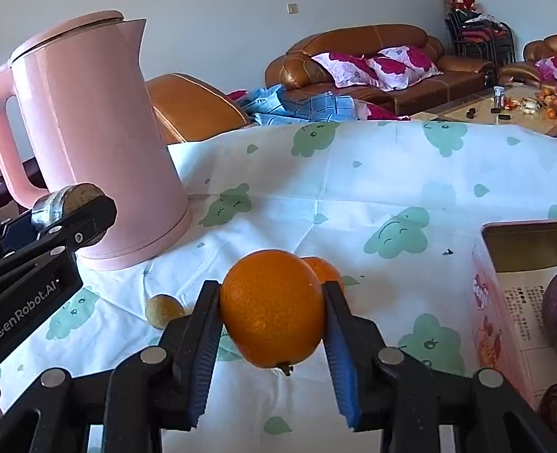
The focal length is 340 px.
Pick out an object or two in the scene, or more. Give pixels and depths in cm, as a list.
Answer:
- pink tin box (495,320): 14.1 cm

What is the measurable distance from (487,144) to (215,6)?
8.311 ft

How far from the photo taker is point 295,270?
10.7 cm

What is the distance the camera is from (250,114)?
52.15 inches

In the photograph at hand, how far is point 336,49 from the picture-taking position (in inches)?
97.05

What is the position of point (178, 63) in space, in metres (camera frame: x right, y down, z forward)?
(-0.719, -1.170, 2.185)

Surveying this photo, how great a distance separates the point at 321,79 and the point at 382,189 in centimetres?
222.8

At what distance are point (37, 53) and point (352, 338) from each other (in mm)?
299

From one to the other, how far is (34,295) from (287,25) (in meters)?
2.93

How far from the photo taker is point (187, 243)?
318mm

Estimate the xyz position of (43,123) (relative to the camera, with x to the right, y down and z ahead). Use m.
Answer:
(-0.208, -0.087, 0.239)

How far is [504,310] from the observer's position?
13.1 centimetres

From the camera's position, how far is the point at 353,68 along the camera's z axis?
2.16 metres

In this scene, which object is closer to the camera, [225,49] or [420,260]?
[420,260]

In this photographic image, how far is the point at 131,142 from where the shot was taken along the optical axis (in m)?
0.28

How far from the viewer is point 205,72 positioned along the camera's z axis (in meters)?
2.32

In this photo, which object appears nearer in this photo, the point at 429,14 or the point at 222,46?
the point at 222,46

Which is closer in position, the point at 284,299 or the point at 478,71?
the point at 284,299
